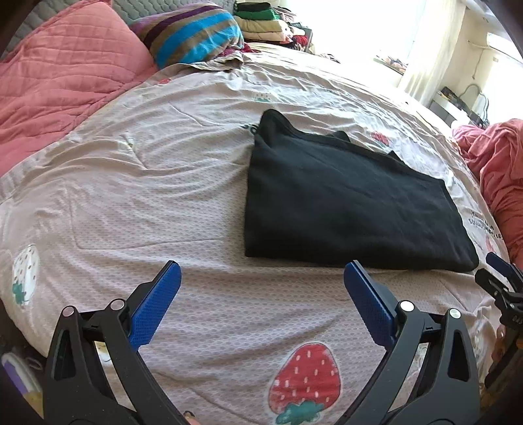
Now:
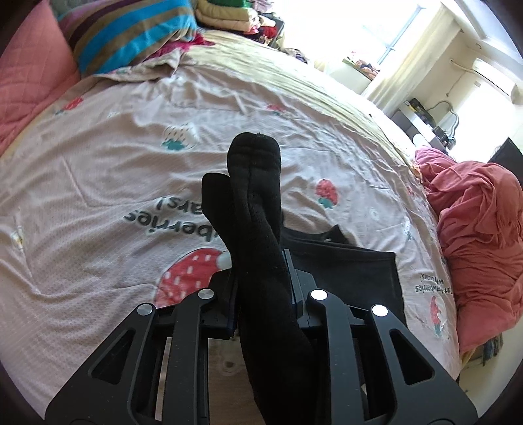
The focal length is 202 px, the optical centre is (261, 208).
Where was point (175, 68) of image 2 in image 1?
[242, 62]
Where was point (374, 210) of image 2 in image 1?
[419, 156]
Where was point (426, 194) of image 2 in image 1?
[465, 161]
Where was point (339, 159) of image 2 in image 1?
[385, 122]
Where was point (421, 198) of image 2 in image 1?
[461, 162]
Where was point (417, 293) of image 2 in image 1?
[471, 225]
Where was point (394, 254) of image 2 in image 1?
[443, 182]
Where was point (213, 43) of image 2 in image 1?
[259, 51]
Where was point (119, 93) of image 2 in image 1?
[203, 76]
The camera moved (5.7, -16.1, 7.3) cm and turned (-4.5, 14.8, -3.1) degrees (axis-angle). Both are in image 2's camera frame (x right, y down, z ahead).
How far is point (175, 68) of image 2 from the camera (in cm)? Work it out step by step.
Same point in image 1: (242, 62)
Lens distortion: too large to triangulate
Depth by eye ~ 38.4 cm
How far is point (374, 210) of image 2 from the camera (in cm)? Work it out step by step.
Same point in image 1: (419, 156)
Lens distortion: too large to triangulate
Depth by eye ~ 42.5 cm
